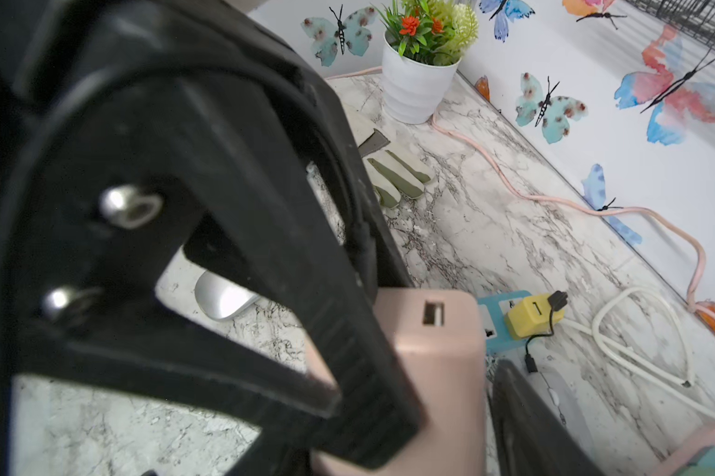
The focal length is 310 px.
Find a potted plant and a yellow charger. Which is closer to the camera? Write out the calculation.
Potted plant: pixel (431, 26), depth: about 43.9 cm
Yellow charger: pixel (526, 319), depth: about 29.7 cm
Comparison: 29.7 < 43.9
Closer: yellow charger
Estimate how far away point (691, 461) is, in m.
0.291
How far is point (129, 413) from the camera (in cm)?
24.7
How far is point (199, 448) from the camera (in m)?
0.244
